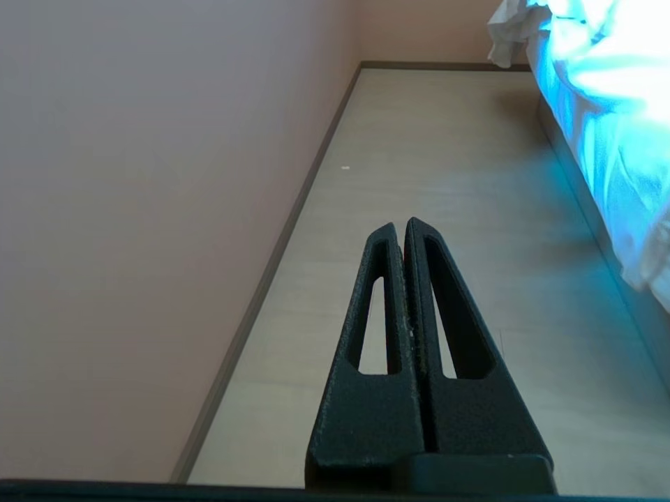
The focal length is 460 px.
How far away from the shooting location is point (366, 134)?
189.0cm

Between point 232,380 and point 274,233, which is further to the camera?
point 274,233

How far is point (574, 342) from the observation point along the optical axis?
38.22 inches

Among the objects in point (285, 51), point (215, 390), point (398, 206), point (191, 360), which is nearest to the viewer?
point (191, 360)

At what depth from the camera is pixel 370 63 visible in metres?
2.64

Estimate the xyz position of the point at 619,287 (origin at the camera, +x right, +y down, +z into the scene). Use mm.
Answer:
(706, 91, 1085)

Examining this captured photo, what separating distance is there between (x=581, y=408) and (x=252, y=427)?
0.63 m

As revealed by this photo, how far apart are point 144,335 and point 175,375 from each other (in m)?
0.12

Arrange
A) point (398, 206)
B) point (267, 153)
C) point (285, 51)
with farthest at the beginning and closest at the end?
point (398, 206), point (285, 51), point (267, 153)

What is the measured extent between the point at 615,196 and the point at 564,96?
428 mm

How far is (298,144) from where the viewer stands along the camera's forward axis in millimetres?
1402

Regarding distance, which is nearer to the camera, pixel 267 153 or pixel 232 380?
pixel 232 380

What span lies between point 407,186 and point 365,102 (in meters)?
0.80

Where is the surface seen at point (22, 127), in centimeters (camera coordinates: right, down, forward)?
(-30.1, -11.9, 45.7)

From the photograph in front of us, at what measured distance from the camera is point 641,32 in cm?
71.9

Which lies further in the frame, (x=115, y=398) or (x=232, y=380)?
(x=232, y=380)

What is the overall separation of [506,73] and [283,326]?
2082mm

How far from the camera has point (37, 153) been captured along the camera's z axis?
18.81 inches

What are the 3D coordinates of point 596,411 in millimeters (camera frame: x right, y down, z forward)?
(497, 305, 831)

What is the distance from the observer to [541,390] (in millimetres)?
877

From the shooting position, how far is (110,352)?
1.977 feet

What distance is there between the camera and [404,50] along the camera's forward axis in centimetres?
256.7

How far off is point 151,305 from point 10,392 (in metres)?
0.24
